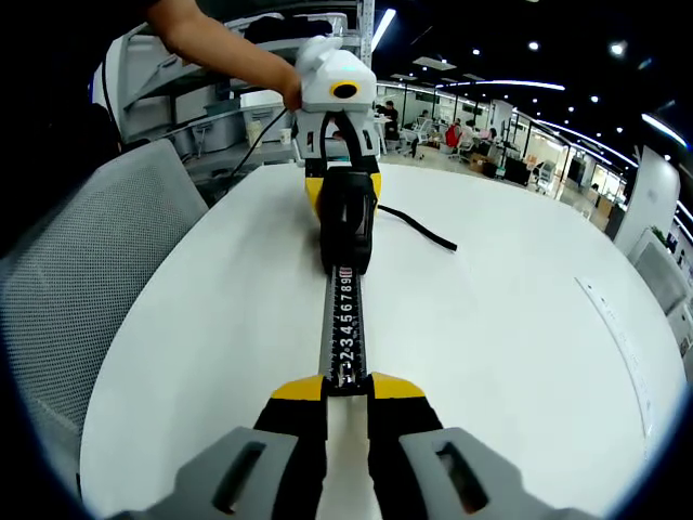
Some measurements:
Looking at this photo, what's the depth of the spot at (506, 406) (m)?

Approx. 0.110m

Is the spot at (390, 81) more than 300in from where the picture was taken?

Nope

